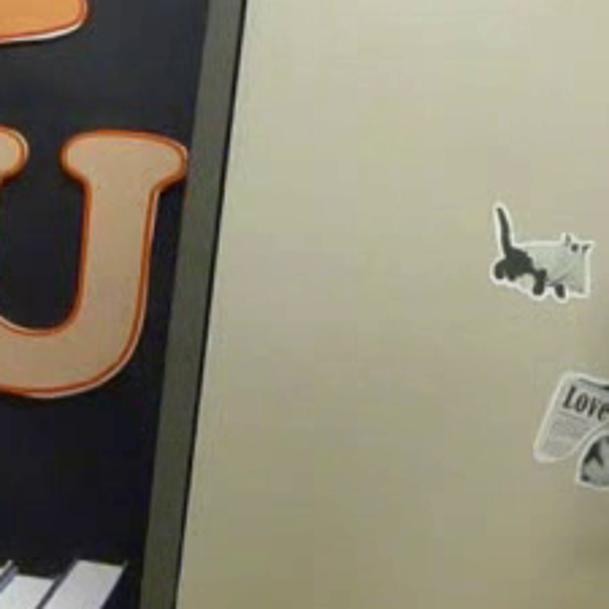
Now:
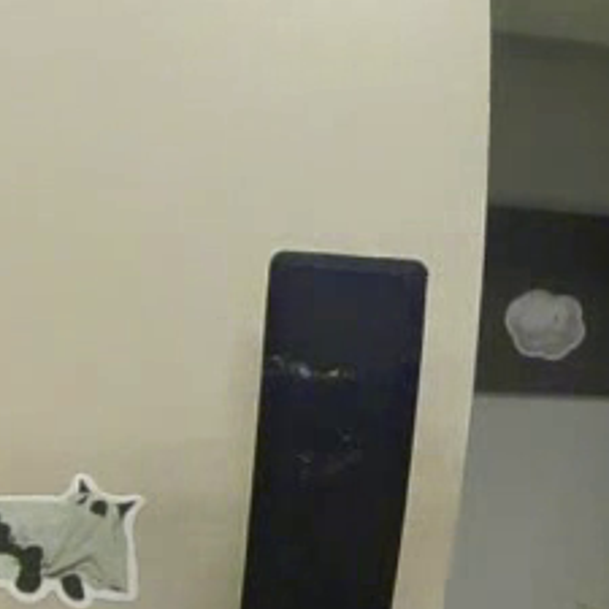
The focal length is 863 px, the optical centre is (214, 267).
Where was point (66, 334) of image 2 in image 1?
[562, 168]
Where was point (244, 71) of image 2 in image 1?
out of view
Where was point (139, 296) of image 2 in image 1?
[593, 152]
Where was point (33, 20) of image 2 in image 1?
[536, 16]
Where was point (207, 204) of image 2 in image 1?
out of view
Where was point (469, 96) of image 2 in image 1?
out of view
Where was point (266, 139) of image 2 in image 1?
out of view
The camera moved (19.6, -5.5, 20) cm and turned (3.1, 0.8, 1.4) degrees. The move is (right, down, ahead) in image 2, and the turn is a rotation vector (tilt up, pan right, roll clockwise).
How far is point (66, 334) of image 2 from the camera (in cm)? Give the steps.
Match in image 1: (562, 168)
Lens distortion: too large to triangulate
Depth ≈ 19.7 cm
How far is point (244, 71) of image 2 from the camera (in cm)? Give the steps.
Match in image 1: out of view, so can't triangulate
Depth ≈ 20.0 cm
